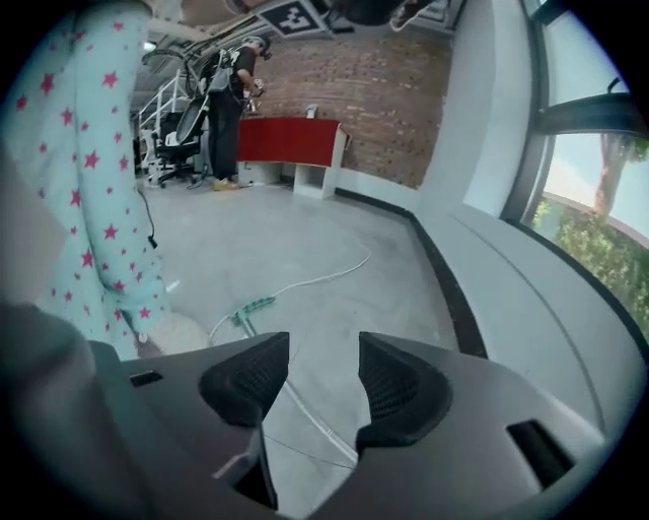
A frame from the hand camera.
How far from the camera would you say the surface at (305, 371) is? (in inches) 10.7in
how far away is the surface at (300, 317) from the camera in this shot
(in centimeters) 39.1cm
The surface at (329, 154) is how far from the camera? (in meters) 1.307m
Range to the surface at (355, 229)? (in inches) 39.4in
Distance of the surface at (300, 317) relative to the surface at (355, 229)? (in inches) 29.6in
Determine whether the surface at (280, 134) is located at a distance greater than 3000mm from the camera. nope
